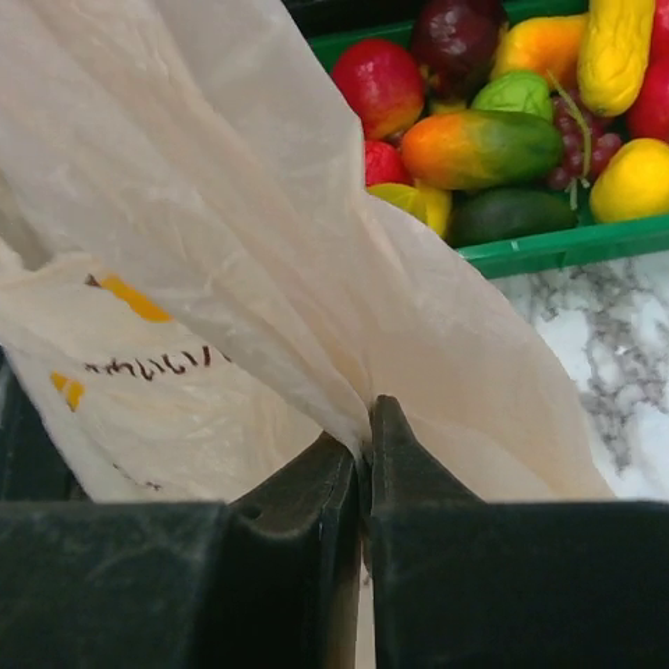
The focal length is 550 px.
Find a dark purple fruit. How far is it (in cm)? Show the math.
Location: (455, 38)
Endpoints: (411, 50), (495, 50)
Apparent span = 495 - 411 = 84 px
Physical span: about 6.4 cm
Distance = focal length * physical span / apparent span = 550 * 6.4 / 84 = 41.9 cm
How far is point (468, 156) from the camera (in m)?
0.381
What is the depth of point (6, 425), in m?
0.433
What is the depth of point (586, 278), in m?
0.429
